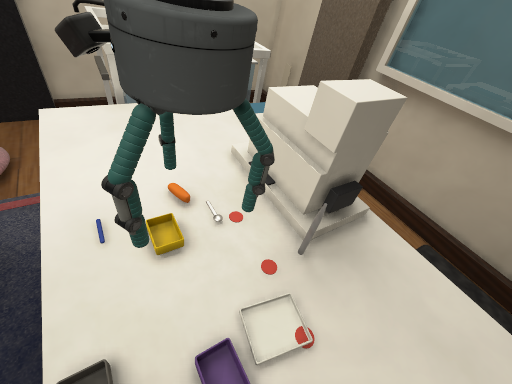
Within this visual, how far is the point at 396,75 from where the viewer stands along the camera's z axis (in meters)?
1.716

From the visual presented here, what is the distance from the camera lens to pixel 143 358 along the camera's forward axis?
1.373 feet

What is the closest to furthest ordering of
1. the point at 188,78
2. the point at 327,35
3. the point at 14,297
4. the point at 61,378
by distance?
the point at 188,78, the point at 61,378, the point at 14,297, the point at 327,35

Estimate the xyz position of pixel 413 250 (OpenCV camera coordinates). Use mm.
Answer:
(456, 169, 712)

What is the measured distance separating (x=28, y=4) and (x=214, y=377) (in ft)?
8.422

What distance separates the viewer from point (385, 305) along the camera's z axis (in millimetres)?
570

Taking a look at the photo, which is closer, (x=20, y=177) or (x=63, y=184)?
(x=63, y=184)

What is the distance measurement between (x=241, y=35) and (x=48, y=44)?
257.1 cm

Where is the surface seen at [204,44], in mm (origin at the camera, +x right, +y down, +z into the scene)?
(-30, -87, 145)

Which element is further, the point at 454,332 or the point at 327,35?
the point at 327,35

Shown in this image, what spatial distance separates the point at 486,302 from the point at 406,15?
1.694 metres

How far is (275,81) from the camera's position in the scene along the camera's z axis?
2.966 metres

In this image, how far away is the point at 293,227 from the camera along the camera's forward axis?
68.9cm

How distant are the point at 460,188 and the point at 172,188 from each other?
1860mm

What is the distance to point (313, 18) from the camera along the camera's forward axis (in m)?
2.297

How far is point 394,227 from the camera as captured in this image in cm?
187.2

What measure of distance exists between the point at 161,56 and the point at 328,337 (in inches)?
21.66

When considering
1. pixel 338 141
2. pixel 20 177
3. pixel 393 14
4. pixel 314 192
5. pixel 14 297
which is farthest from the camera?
pixel 393 14

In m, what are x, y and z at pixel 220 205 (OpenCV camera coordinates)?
(-0.102, 0.039, 0.708)

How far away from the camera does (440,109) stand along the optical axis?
1.631 m

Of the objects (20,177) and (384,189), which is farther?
(384,189)

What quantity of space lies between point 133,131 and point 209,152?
2.385 feet

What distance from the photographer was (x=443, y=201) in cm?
174.7
